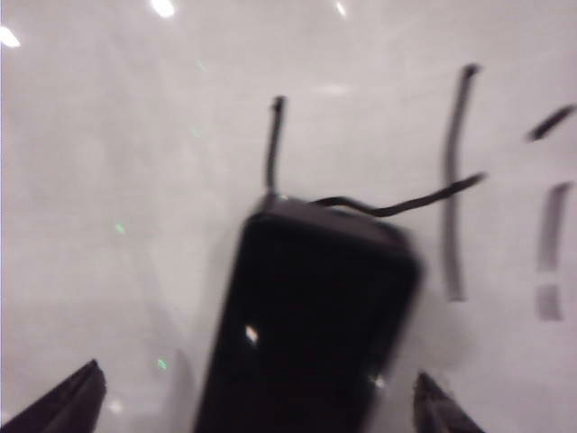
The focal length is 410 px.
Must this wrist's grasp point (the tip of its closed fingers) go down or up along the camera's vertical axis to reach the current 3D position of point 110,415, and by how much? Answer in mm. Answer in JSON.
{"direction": "down", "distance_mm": 46}

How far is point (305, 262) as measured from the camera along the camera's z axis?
11.3 cm

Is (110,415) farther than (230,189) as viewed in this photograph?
Yes

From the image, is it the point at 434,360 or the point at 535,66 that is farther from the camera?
the point at 434,360

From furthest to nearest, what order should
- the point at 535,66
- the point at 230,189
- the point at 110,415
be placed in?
the point at 110,415
the point at 230,189
the point at 535,66

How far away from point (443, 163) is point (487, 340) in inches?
2.46

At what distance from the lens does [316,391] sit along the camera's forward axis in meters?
0.123

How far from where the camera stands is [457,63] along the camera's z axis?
0.114m

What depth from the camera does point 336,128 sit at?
12.4 cm

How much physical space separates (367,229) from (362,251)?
0.011 metres

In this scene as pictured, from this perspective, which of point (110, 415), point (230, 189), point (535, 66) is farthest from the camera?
point (110, 415)

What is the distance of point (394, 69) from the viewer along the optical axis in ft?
0.385

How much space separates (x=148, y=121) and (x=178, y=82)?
1.6 centimetres

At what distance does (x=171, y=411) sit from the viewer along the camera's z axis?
0.165 m

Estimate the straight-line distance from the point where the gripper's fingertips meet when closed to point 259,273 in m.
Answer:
0.029

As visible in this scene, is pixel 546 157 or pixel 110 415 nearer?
pixel 546 157

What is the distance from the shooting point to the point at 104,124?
13.4cm

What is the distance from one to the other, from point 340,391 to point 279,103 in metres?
0.088

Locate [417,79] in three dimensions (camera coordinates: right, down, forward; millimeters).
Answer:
(35, -38, 117)

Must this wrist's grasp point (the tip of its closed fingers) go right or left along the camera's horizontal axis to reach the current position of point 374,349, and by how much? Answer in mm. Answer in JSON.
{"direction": "right", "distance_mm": 32}

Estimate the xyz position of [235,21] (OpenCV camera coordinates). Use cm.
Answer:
(-1.7, -5.6, 11.9)

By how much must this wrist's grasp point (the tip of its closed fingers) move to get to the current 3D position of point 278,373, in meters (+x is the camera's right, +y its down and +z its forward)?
(0.004, 0.011, 0.028)

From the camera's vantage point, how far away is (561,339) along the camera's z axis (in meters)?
0.134

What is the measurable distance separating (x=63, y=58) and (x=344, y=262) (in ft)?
0.354

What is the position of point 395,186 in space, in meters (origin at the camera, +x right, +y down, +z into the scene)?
(0.031, -0.009, 0.127)

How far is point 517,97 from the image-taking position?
11.5cm

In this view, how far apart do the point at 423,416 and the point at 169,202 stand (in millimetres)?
98
